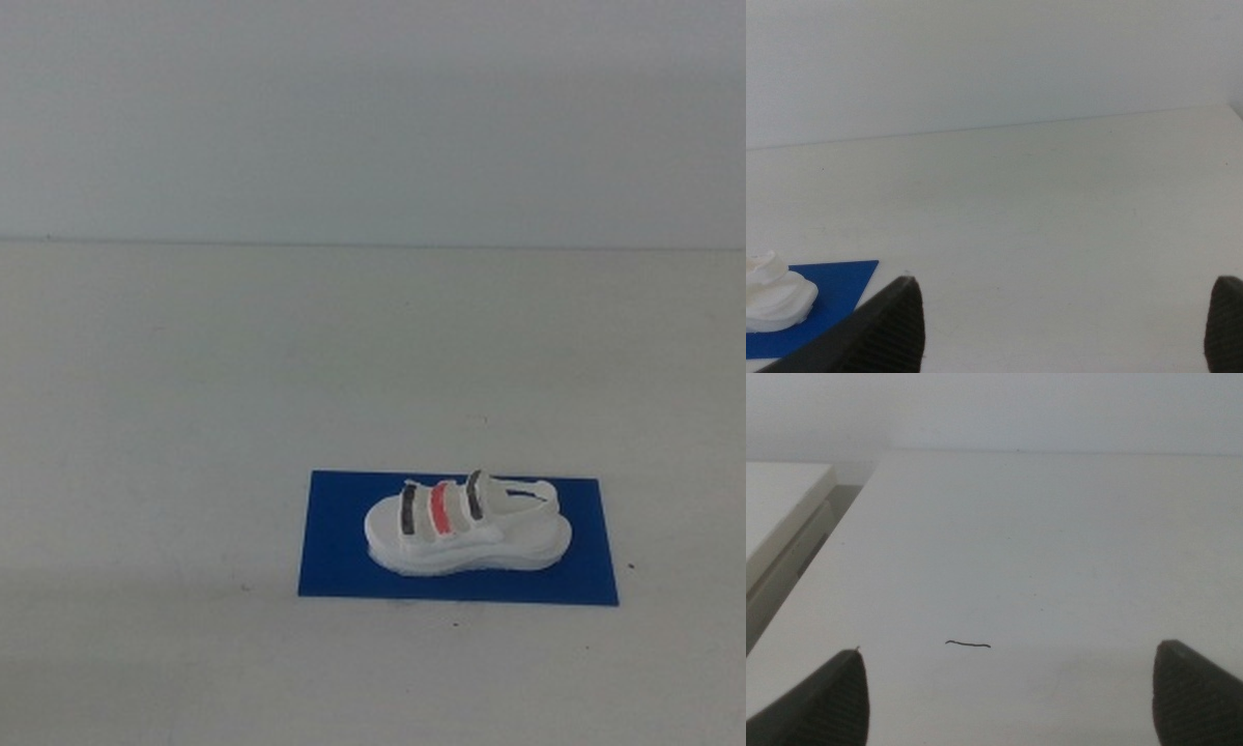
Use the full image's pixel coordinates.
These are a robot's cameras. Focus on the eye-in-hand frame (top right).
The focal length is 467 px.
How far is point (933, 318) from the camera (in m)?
0.35
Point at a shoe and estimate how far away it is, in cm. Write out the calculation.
Position in the image: (755, 290)
Edge pixels: (763, 255), (763, 332)
Apparent size = 332 − 255 = 77 px
True size ≈ 6.1 cm
Distance from the camera = focal length × true size / apparent size = 467 × 6.1 / 77 = 37.0 cm
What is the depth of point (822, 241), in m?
0.45
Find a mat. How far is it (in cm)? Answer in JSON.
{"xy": [832, 282], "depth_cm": 39.5}
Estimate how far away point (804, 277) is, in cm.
40.5
